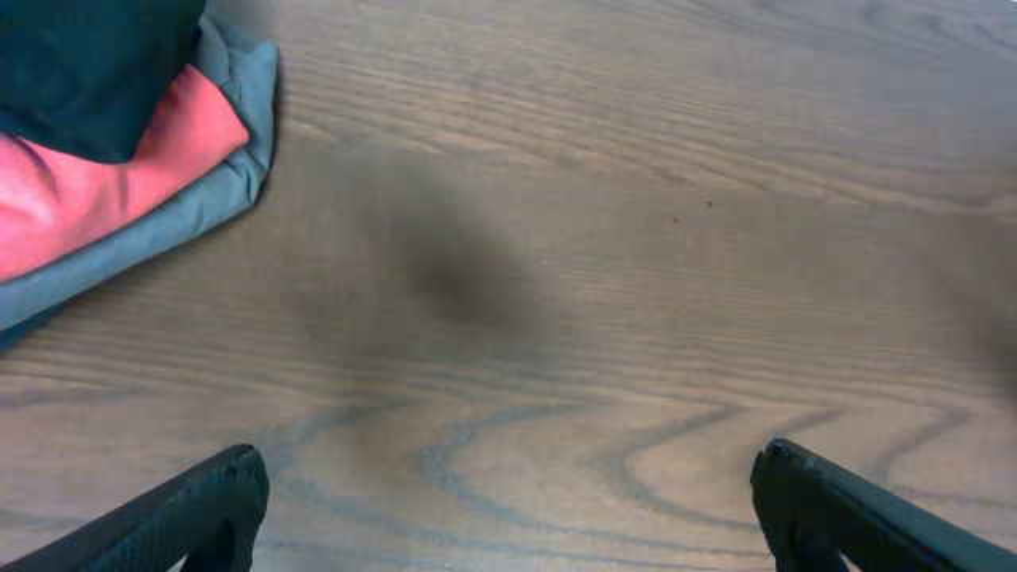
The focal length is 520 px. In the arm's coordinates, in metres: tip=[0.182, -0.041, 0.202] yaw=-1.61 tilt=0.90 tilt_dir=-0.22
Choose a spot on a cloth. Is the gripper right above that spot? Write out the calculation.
Cloth: at (234, 61)
Going straight down, the gripper lands at: (423, 502)
Gap right in the image ≈ -0.143 m
Gap up in the image ≈ 0.253 m
Image right, in the arm's axes = (cos(yaw), sin(yaw)) = (cos(-1.61), sin(-1.61)) = (-0.039, -0.999)
Image up, in the arm's axes = (-sin(yaw), cos(yaw)) = (0.999, -0.039)
Move = gap right * image right + gap up * image up = -0.143 * (-0.039, -0.999) + 0.253 * (0.999, -0.039) = (0.258, 0.133) m
Goal = tip + move = (0.182, -0.041) + (0.258, 0.133) = (0.440, 0.092) m
Distance to move = sqrt(0.258^2 + 0.133^2) = 0.290 m
Lined up (within 0.02 m)? 0.290 >= 0.02, so no
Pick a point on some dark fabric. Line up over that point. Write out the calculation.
Dark fabric: at (92, 54)
Going straight down, the gripper lands at: (423, 502)
Gap right in the image ≈ -0.149 m
Gap up in the image ≈ 0.152 m
Image right, in the arm's axes = (cos(yaw), sin(yaw)) = (cos(-1.61), sin(-1.61)) = (-0.039, -0.999)
Image up, in the arm's axes = (-sin(yaw), cos(yaw)) = (0.999, -0.039)
Move = gap right * image right + gap up * image up = -0.149 * (-0.039, -0.999) + 0.152 * (0.999, -0.039) = (0.158, 0.143) m
Goal = tip + move = (0.182, -0.041) + (0.158, 0.143) = (0.340, 0.102) m
Distance to move = sqrt(0.158^2 + 0.143^2) = 0.213 m
Lined up before moving (within 0.02 m)? 0.213 >= 0.02, so no
